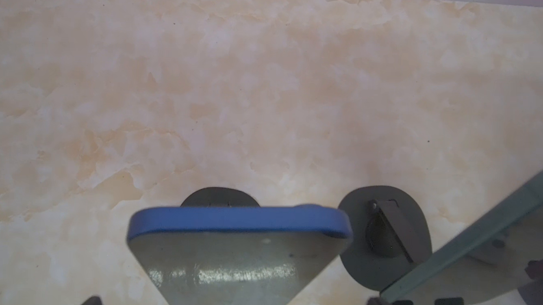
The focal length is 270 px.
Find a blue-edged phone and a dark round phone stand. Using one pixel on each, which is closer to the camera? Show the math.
Blue-edged phone: pixel (233, 259), depth ≈ 9.5 cm
Dark round phone stand: pixel (218, 197), depth ≈ 24.2 cm
Comparison: 9.5 < 24.2
Answer: blue-edged phone
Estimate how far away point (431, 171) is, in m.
0.254
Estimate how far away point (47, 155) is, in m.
0.250
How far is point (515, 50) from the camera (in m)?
0.289
